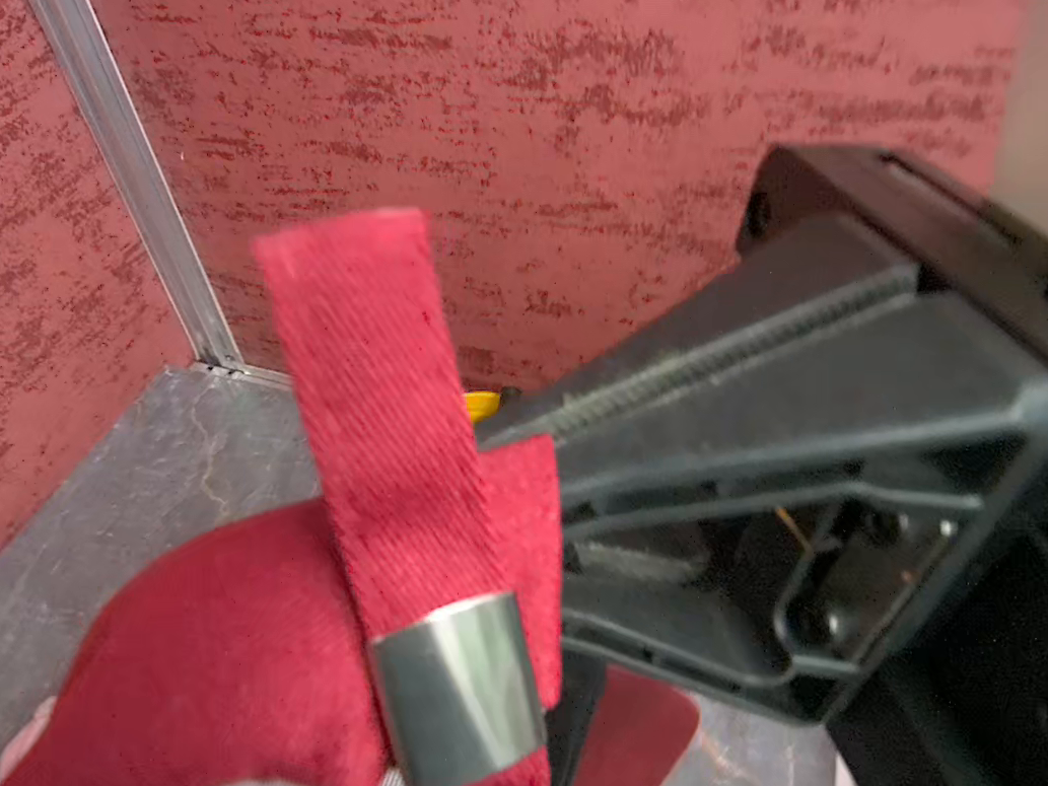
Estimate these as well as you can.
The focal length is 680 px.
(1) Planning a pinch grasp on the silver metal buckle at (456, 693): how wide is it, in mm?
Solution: 18 millimetres
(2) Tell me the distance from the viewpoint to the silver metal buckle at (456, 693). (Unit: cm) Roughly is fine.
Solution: 8 centimetres
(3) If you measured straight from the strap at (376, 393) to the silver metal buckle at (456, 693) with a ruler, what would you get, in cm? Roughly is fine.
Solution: 3 centimetres
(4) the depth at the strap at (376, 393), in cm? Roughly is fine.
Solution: 7 centimetres
